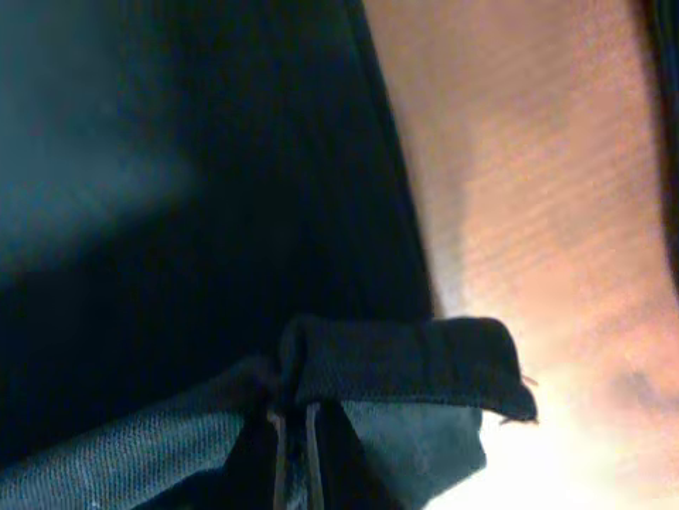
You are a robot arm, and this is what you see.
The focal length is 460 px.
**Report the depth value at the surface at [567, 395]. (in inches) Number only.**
6.9

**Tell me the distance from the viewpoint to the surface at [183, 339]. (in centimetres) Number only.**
14.6

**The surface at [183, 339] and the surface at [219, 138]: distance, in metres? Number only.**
0.066

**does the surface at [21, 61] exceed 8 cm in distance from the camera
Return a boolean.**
true

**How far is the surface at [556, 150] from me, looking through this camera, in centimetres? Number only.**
14.1

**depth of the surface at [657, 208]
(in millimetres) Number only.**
152

